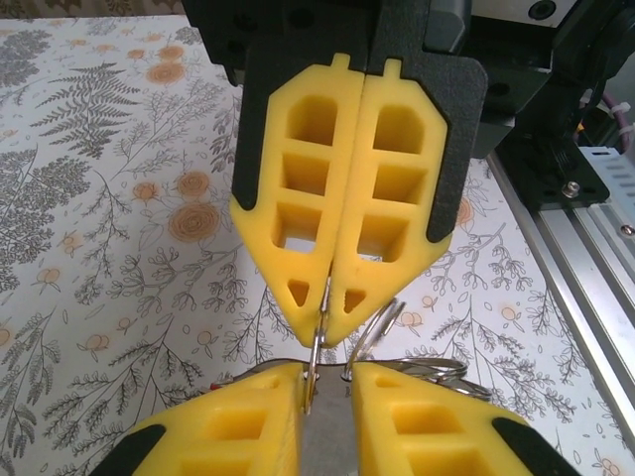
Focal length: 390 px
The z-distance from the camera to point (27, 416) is 21.8 centimeters.
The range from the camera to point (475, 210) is 31.4 centimeters.
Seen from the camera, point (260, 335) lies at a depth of 24.9 centimeters.
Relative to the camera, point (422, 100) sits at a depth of 8.3 centimeters.
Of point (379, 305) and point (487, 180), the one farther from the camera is point (487, 180).
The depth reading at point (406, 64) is 8.2 centimeters.
